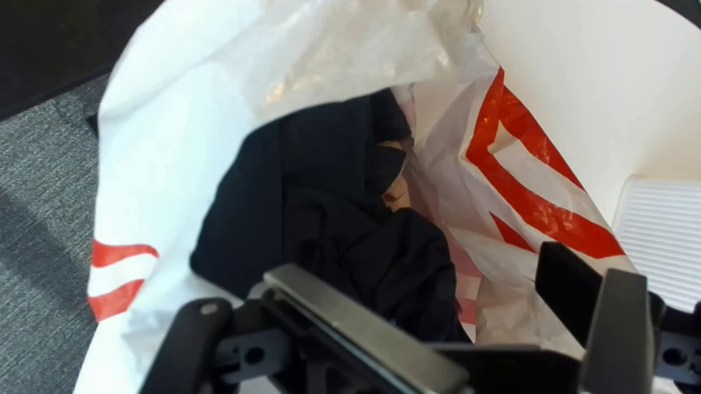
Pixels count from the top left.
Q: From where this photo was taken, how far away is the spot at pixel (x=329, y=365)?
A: The depth is 92 mm.
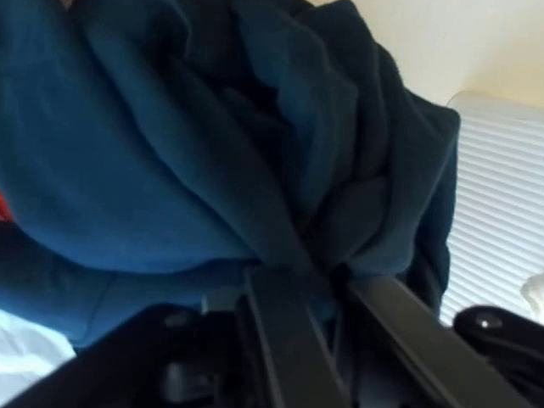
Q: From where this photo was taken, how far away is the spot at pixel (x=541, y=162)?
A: The depth is 464 mm.
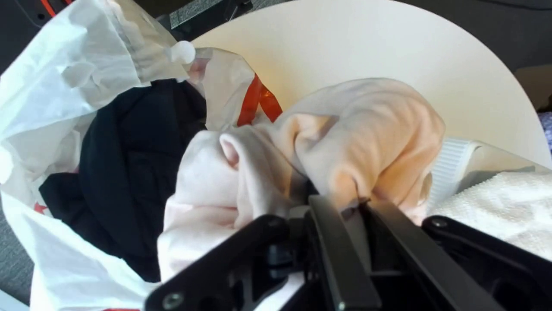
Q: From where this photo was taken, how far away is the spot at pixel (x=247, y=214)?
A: The depth is 142 mm.
